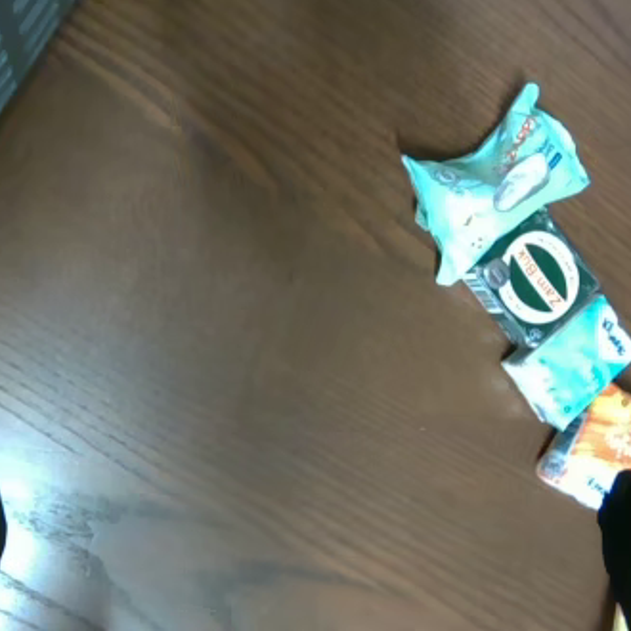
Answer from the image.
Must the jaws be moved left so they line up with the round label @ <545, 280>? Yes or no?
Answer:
no
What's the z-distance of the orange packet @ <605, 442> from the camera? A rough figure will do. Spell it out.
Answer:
three hundred eighty-two millimetres
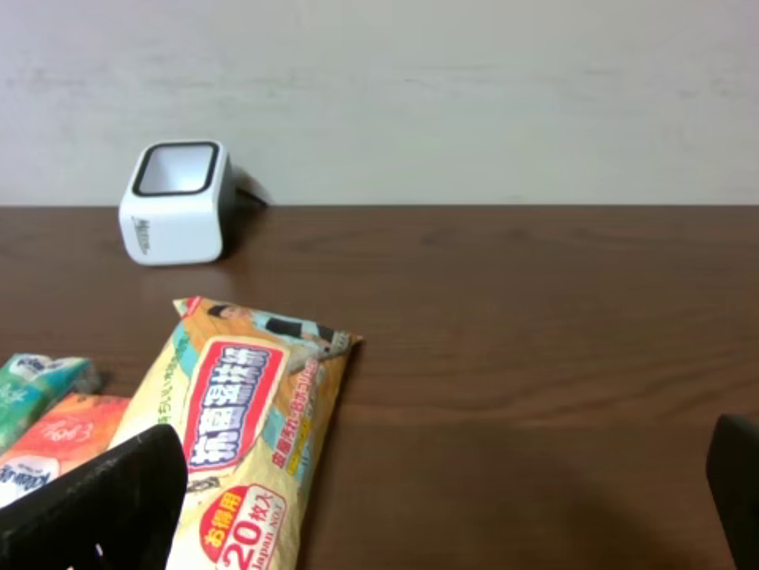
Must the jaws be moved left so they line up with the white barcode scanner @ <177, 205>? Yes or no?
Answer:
yes
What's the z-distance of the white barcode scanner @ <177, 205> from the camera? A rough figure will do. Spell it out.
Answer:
four hundred sixty millimetres
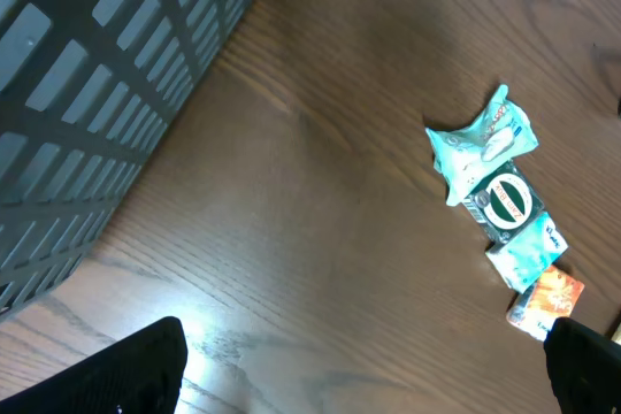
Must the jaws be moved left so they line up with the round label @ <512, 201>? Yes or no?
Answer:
no
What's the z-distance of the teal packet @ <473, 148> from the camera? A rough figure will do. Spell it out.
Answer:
three hundred fifty-five millimetres
